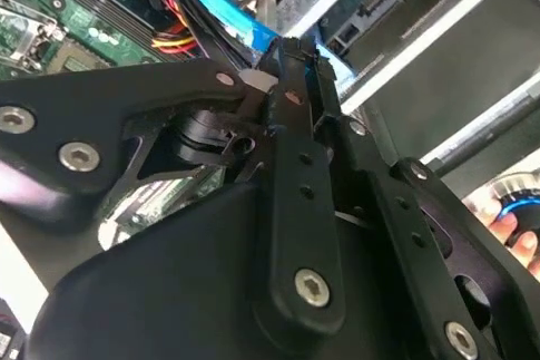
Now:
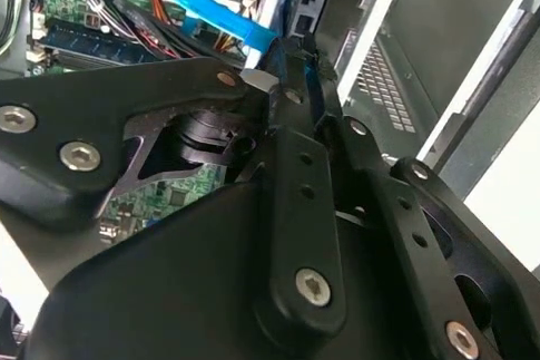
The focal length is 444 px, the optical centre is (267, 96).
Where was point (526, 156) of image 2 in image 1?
hidden
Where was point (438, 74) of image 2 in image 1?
[407, 119]
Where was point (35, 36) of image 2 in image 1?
out of view
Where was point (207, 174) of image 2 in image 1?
hidden
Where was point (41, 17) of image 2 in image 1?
out of view
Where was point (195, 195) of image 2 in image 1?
hidden
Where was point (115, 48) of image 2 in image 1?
out of view
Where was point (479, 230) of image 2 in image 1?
on the gripper
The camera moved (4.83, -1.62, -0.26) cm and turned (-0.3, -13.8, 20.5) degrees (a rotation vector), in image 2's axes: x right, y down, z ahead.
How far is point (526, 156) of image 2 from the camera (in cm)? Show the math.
In image 1: hidden, so can't triangulate
Depth ≈ 40.4 cm
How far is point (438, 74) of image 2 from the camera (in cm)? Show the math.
In image 1: (407, 119)
Lens distortion: small
Corrected for the turn = (407, 119) rotated by (0.3, 13.8, -20.5) degrees = (533, 42)
Disparity in x = 533 − 438 = 95 px
Pixels from centre = 533 − 267 = 266 px
Depth = (focal length × move right − pixels from centre × move ahead) / disparity = (444 × 4.83 − 266 × (-0.26)) / 95 = (2144.52 − (-69.16)) / 95 = 2213.68 / 95 = 23.3 cm
